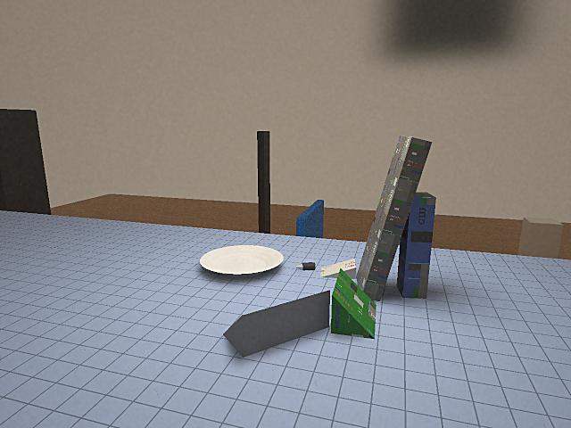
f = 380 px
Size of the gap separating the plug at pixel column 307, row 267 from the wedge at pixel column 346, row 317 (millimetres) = 125
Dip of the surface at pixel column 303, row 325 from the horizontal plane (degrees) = 90
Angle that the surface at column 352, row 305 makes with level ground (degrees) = 44
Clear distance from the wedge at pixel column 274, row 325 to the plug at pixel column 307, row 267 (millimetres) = 148
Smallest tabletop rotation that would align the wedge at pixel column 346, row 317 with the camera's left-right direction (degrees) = 76
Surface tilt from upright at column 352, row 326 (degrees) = 0
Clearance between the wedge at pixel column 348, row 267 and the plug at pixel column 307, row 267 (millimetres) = 11
